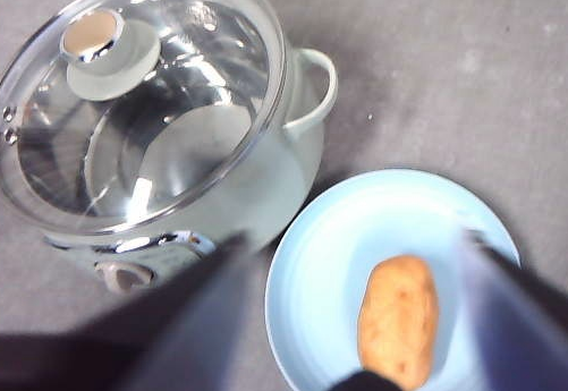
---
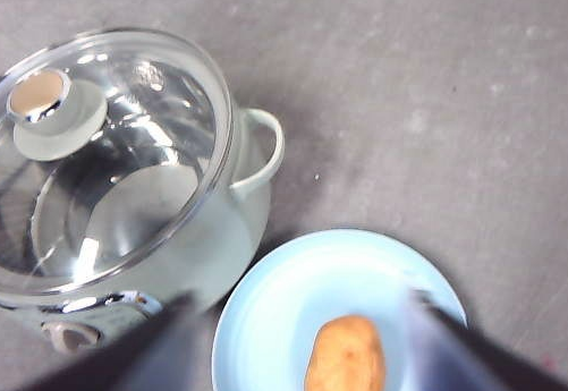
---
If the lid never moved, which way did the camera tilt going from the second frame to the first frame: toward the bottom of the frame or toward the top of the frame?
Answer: Toward the bottom of the frame.
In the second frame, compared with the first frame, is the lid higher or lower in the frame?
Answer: Lower.
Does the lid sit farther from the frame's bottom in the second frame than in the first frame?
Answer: No.
